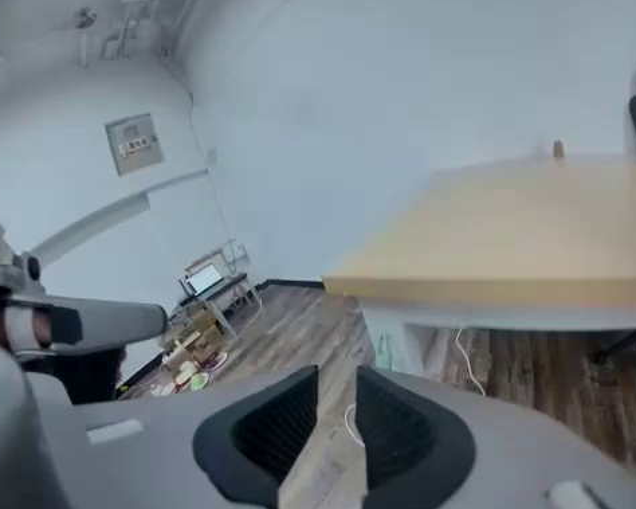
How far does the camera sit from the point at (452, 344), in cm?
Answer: ~80.1 cm
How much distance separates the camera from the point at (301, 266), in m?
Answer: ~1.847 m
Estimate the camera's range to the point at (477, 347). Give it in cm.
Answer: ~72.4 cm
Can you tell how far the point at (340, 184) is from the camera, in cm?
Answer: ~126.9 cm
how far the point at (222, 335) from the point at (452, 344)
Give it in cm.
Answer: ~177.1 cm
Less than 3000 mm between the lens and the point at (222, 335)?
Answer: yes
